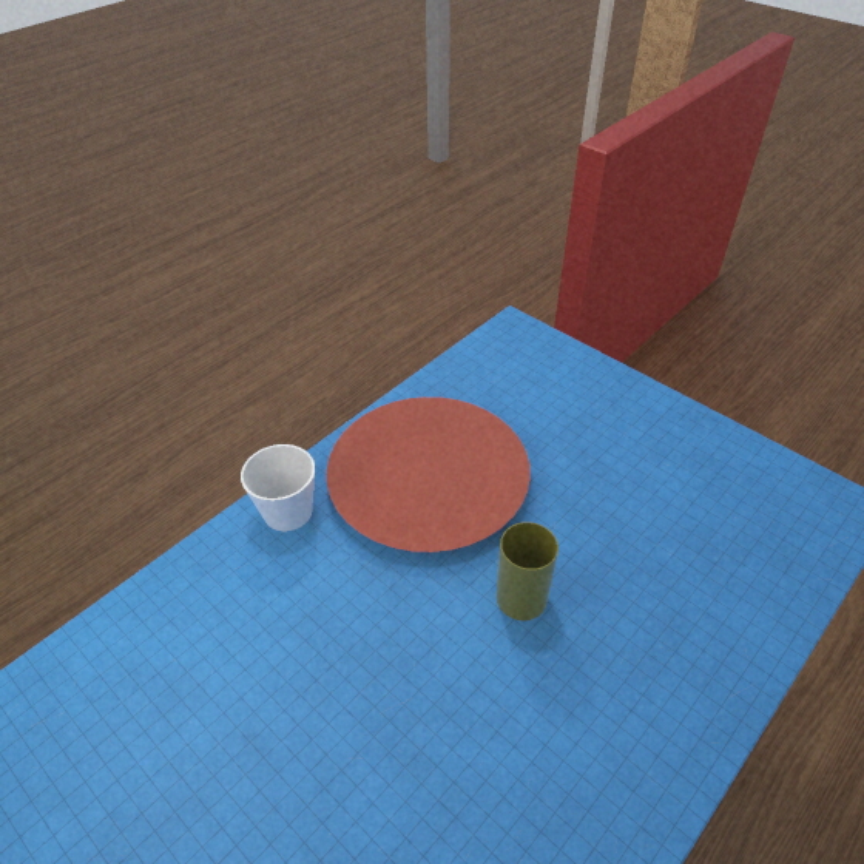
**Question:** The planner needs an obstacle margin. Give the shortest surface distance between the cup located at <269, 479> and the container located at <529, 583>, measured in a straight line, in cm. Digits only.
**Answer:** 23.7

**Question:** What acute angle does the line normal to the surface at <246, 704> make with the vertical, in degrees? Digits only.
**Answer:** 0

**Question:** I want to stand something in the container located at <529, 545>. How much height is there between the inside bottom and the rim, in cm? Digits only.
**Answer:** 9.8

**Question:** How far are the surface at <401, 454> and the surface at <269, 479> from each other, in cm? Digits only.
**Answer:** 17.9

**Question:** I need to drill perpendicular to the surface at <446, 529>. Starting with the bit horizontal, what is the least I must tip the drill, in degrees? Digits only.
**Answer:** 71

